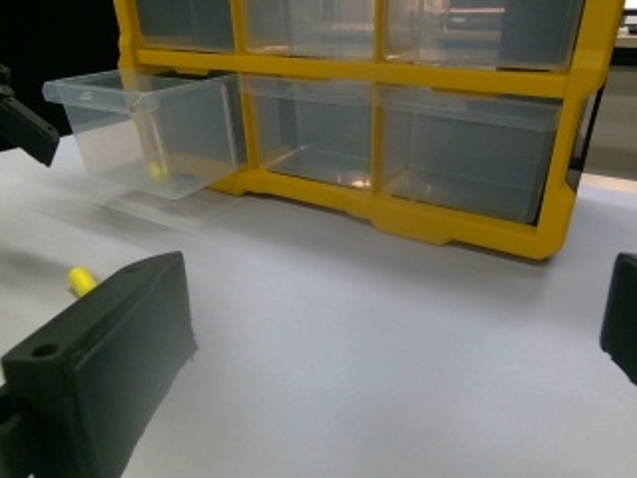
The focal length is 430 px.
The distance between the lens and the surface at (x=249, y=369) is 8 inches.
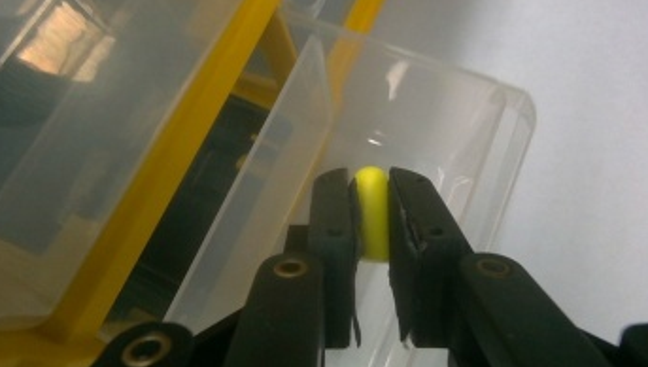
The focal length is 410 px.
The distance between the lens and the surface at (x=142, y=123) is 4 inches.
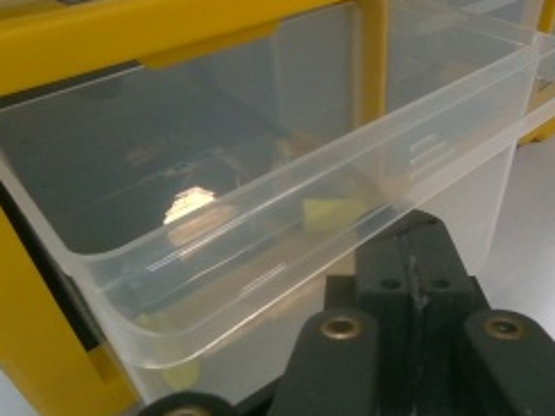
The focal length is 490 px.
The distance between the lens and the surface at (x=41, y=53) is 4 inches.
